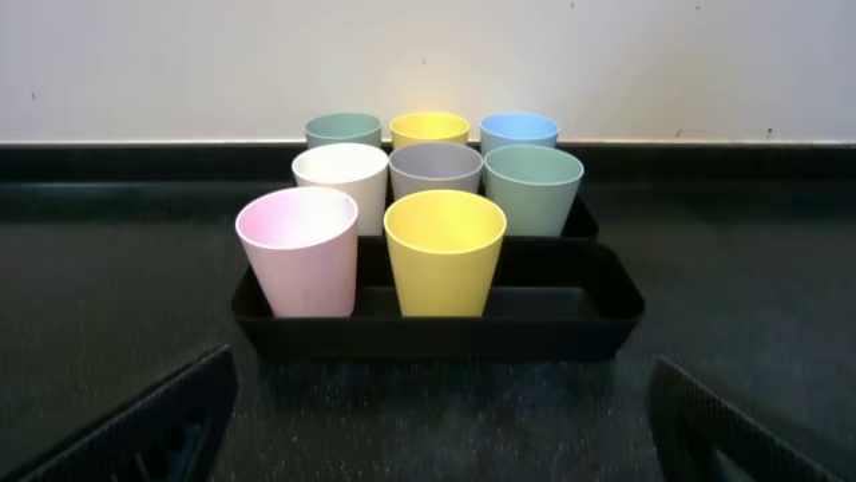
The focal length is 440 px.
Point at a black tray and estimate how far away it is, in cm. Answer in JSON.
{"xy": [566, 303], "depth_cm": 33.9}
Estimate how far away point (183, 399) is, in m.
0.079
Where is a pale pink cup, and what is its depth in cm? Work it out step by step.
Position in the image: (296, 225)
Edge pixels: (296, 188), (296, 316)
Size in the image = 316 - 188 = 128 px
Actual size ≈ 8.6 cm
Distance = focal length * actual size / size in the image = 440 * 8.6 / 128 = 29.6 cm
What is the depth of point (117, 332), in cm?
31.6
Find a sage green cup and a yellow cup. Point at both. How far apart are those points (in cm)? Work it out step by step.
Sage green cup: at (530, 206), depth ≈ 33.7 cm
Yellow cup: at (444, 225), depth ≈ 31.0 cm
Offset across the image ≈ 7.0 cm
Depth offset = 33.7 - 31.0 = 2.7 cm
Total distance = sqrt(offset across the image^2 + depth offset^2) = sqrt(7.0^2 + 2.7^2) = 7.5 cm
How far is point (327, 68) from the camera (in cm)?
46.5
